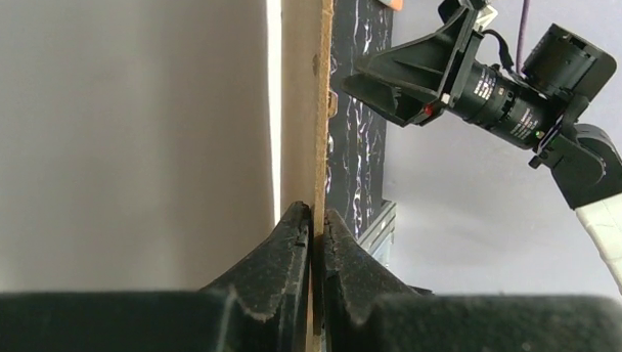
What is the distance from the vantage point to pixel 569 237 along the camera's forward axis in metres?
0.725

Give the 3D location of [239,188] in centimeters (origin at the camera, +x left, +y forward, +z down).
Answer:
(5.9, 37.5, 1.0)

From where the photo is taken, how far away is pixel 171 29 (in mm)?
281

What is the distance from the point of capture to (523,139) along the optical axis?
44.5 cm

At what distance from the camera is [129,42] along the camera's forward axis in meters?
0.257

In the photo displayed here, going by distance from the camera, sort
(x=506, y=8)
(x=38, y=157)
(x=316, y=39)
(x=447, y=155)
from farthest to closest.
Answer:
(x=447, y=155) > (x=506, y=8) > (x=38, y=157) > (x=316, y=39)

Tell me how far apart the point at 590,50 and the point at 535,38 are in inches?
11.09

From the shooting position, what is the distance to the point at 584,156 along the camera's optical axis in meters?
0.411

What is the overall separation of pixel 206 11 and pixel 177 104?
69 millimetres

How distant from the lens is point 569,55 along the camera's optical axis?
0.397 m

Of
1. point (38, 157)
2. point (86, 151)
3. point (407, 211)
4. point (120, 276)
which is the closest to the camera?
point (38, 157)

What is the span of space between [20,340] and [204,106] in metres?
0.298

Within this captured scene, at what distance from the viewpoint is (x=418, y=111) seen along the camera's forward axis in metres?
0.439

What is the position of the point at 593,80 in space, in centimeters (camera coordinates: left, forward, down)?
(-26.5, 40.1, -9.0)

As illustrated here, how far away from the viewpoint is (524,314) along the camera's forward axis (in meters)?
0.033

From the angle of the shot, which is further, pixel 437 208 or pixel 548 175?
pixel 437 208

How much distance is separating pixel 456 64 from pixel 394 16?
0.365 metres

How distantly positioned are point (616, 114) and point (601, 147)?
0.945 feet

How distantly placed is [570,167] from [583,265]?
15.78 inches

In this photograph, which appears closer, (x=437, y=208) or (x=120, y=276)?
(x=120, y=276)

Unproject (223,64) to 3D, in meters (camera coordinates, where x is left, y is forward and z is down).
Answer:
(0.065, 0.328, -0.083)

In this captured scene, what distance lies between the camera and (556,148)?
42.1 cm

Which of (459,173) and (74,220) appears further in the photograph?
(459,173)
